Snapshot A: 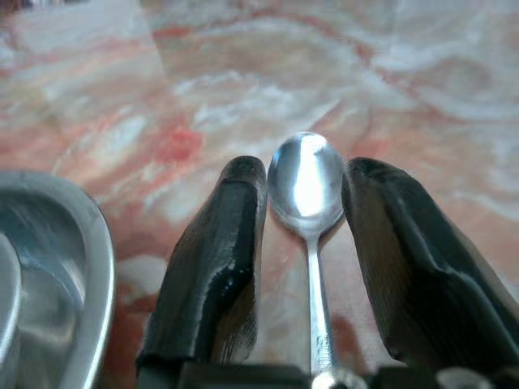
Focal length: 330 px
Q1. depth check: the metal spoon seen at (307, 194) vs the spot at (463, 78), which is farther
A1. The spot at (463, 78).

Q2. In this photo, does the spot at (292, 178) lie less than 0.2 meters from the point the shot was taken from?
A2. Yes.

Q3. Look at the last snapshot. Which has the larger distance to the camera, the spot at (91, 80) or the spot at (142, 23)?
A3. The spot at (142, 23).

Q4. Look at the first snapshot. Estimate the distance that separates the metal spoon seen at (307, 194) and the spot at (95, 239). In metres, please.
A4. ~0.086 meters.

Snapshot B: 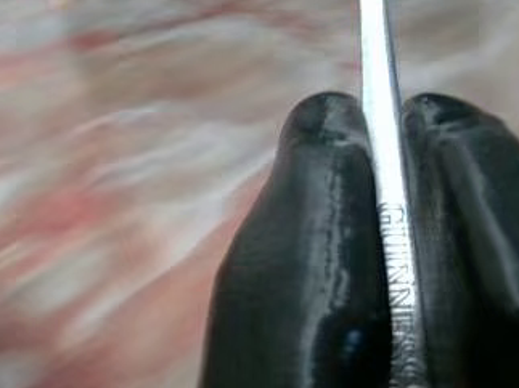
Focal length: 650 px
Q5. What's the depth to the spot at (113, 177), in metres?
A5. ~0.307 meters.

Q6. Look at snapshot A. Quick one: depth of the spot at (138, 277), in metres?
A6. ~0.137 meters.

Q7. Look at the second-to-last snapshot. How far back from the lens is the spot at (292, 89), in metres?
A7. ~0.243 meters.

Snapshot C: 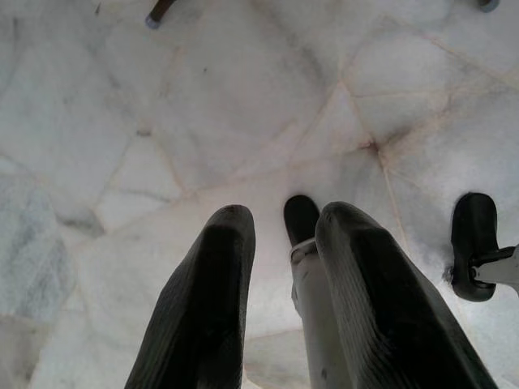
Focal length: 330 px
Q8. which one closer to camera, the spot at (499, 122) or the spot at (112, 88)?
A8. The spot at (499, 122).

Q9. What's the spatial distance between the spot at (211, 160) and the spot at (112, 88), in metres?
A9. ~0.266 meters.

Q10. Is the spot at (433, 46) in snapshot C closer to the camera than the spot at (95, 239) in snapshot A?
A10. No.

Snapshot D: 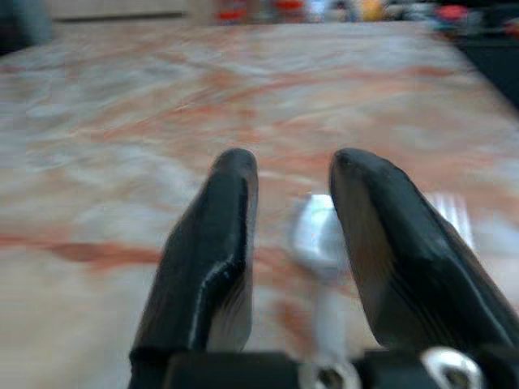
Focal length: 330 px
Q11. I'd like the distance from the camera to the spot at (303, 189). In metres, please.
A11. ~0.230 meters.

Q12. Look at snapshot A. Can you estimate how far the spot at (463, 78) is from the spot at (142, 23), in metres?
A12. ~0.393 meters.

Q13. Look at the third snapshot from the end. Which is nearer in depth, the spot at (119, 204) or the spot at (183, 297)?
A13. The spot at (183, 297).

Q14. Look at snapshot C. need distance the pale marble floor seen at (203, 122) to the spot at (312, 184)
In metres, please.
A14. ~0.252 meters.

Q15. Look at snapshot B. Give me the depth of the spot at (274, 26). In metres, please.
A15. ~0.452 meters.

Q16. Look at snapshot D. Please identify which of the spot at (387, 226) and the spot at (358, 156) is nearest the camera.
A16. The spot at (387, 226).

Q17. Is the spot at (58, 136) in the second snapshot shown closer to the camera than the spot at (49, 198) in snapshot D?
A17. No.

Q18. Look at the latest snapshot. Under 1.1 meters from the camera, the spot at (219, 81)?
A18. Yes.

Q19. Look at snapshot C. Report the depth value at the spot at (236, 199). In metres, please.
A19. ~0.661 meters.

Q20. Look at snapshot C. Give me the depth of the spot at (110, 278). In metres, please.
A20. ~0.709 meters.

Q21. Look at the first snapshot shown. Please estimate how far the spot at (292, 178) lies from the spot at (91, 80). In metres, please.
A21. ~0.252 meters.

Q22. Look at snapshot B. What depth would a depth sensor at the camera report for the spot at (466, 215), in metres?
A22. ~0.067 meters.

